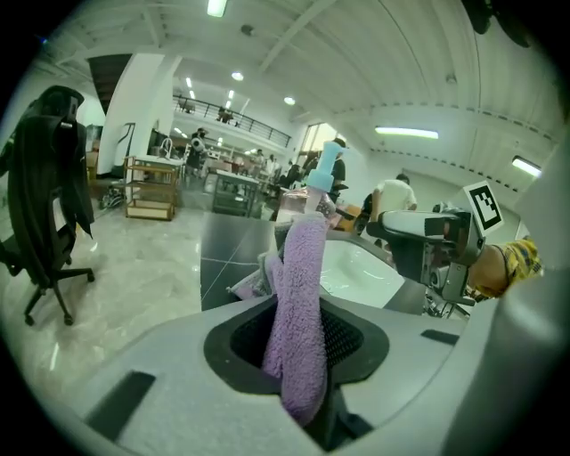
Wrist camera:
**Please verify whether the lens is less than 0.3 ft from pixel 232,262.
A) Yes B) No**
B) No

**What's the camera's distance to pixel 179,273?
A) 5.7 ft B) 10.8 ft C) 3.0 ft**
C) 3.0 ft

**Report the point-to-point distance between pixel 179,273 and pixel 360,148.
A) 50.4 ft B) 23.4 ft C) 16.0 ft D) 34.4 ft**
C) 16.0 ft

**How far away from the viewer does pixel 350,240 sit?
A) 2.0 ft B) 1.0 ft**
A) 2.0 ft

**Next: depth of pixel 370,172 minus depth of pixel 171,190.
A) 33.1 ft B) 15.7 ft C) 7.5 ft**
C) 7.5 ft

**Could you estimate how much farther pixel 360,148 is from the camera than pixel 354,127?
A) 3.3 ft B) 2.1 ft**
B) 2.1 ft

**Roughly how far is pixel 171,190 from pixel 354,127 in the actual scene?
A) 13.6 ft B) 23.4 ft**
A) 13.6 ft

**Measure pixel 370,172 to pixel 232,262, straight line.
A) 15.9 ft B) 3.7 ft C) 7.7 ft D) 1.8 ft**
A) 15.9 ft

